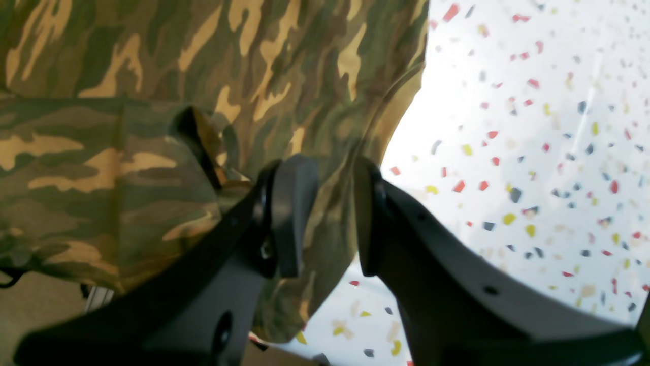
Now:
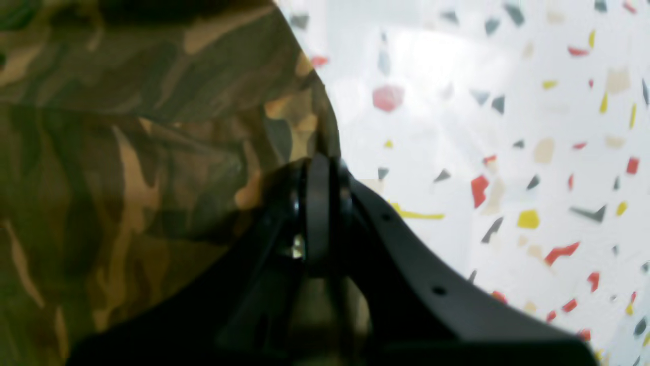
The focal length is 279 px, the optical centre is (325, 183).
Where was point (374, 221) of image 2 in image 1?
on the gripper
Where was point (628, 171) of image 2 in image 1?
out of view
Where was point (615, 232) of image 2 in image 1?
[558, 17]
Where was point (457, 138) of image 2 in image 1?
out of view
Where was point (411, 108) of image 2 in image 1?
out of view
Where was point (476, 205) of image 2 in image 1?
out of view
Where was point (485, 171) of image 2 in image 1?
out of view
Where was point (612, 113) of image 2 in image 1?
out of view
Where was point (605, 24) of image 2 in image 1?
out of view
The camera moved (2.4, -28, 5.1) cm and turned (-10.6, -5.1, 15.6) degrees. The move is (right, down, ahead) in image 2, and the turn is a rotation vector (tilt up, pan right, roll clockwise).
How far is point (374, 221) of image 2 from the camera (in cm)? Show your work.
In image 1: it moves with the camera, so can't triangulate
Estimated depth ~ 7.9 cm
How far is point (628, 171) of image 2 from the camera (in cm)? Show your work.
In image 1: out of view, so can't triangulate
Estimated depth ~ 14.5 cm
